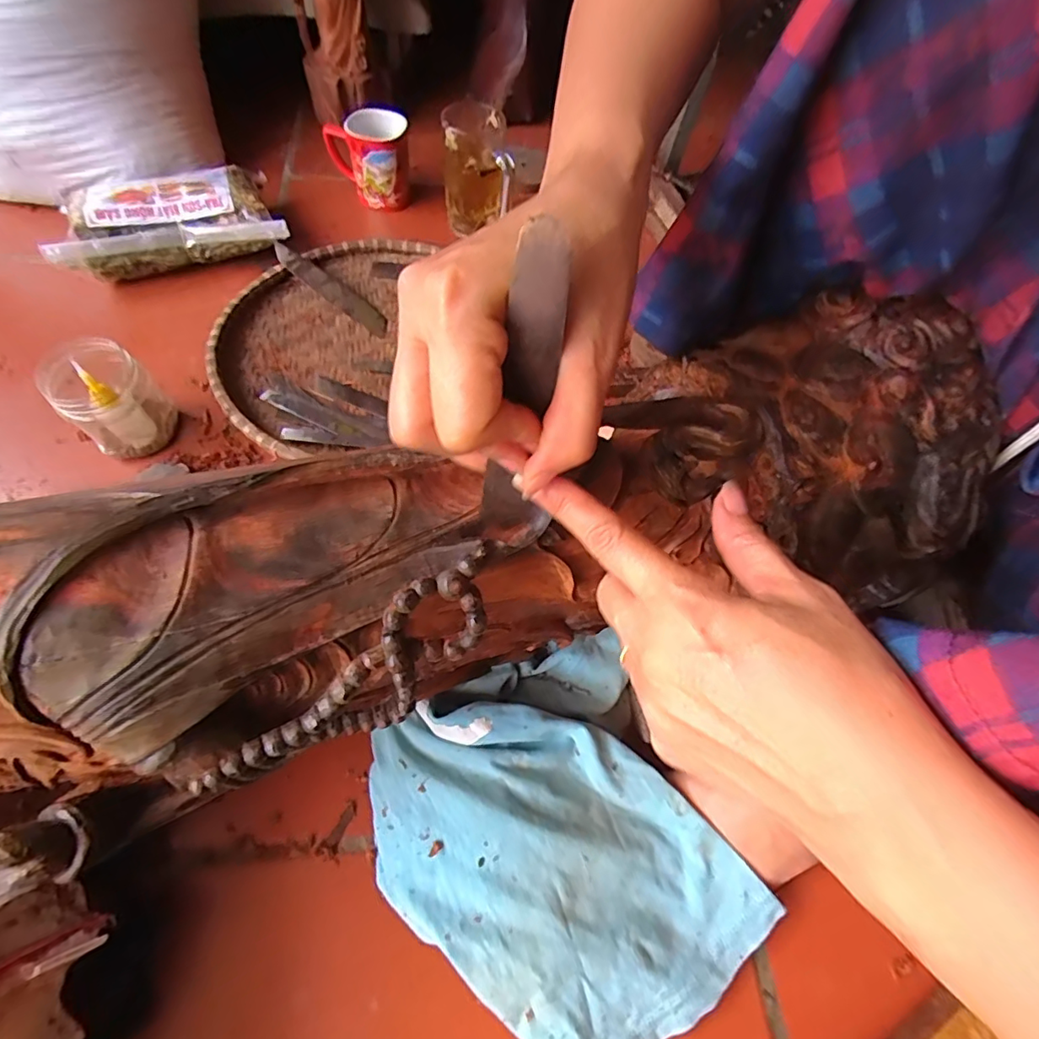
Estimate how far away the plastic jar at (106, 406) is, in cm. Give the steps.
Edges: (59, 349), (160, 451)
Actual span ≈ 12.9 cm
Span in pixels = √((160 − 59)² + (451 − 349)²) = 144 px
Focal length ≈ 530 px
Depth = focal length × actual span / span in pixels = 530 × 12.9 / 144 = 47.5 cm
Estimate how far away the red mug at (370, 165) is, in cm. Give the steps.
Edges: (370, 107), (371, 209)
Actual span ≈ 13.3 cm
Span in pixels = √((371 − 370)² + (209 − 107)²) = 102 px
Depth = focal length × actual span / span in pixels = 530 × 13.3 / 102 = 69.1 cm
